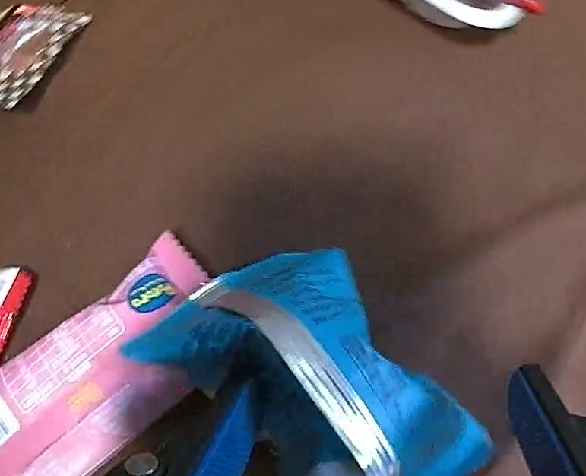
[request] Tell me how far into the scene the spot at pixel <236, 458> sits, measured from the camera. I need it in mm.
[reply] 92 mm
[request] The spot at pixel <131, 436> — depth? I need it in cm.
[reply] 13.6 cm
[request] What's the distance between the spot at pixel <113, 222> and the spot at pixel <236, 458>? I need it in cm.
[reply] 11.5 cm
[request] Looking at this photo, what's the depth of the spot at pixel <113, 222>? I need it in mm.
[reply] 176 mm
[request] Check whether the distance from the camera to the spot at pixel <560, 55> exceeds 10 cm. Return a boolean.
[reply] true
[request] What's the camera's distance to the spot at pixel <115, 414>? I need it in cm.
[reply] 13.6 cm
